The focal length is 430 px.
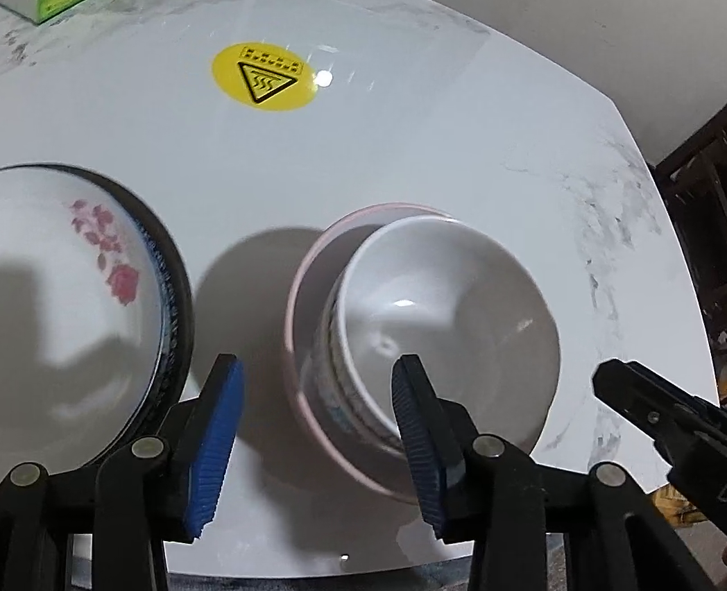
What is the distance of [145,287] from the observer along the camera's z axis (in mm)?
196

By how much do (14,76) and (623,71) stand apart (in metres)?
1.894

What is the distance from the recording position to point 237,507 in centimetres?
20.5

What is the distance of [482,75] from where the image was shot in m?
0.500

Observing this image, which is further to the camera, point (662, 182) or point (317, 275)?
point (662, 182)

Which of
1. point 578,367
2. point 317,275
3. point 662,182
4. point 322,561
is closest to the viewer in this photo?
point 317,275

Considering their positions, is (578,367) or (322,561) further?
(578,367)

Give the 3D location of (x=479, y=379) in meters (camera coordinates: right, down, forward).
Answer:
(0.063, 0.046, 0.224)

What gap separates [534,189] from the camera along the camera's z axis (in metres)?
0.434

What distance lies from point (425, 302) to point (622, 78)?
1.775m

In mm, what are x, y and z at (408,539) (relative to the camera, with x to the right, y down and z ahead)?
(31, 154, 237)

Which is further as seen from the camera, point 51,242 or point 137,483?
point 51,242

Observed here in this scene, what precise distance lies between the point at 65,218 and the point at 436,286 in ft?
0.703

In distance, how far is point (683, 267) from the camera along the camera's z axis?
56.8 cm

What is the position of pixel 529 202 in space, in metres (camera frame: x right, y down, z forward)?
(0.177, -0.094, 0.419)

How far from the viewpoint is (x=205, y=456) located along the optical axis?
0.079 meters

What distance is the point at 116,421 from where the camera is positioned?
16.8 cm

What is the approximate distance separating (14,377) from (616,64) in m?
1.896

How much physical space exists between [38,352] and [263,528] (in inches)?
6.13

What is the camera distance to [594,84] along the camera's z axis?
1402 millimetres

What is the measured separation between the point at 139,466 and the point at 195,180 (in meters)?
0.243

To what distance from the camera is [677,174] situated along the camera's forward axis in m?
1.778

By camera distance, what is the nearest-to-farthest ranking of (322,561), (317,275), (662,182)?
(317,275) < (322,561) < (662,182)
